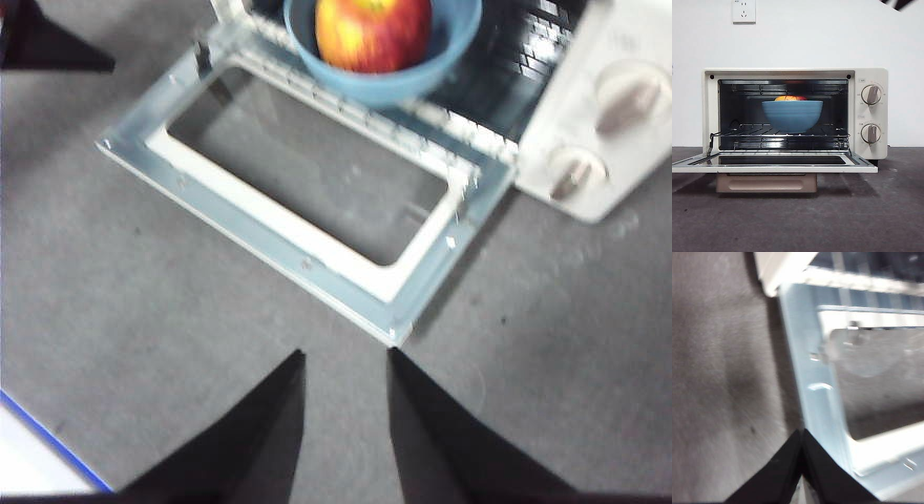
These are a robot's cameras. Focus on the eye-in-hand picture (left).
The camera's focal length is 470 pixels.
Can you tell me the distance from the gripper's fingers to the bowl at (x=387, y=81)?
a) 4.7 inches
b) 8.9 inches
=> b) 8.9 inches
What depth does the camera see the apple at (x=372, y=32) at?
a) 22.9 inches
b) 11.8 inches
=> b) 11.8 inches
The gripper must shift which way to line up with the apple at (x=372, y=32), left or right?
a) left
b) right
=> b) right
